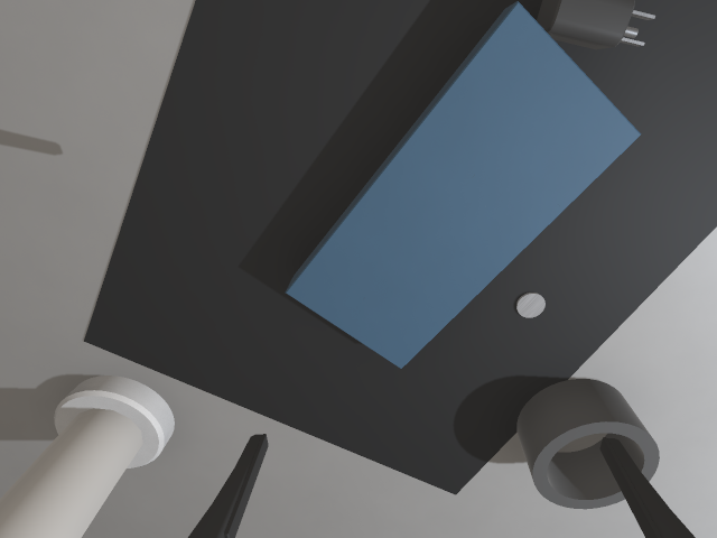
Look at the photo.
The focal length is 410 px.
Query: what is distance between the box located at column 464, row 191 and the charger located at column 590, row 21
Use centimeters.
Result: approx. 10.6 cm
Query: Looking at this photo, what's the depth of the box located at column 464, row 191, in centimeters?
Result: approx. 24.6 cm
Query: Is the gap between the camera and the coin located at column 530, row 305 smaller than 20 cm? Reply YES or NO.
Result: NO
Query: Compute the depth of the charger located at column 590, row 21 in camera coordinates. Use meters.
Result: approx. 0.199 m
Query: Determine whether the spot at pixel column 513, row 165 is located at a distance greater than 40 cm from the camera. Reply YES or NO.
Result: NO
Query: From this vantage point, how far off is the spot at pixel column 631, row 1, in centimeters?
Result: approx. 19.5 cm
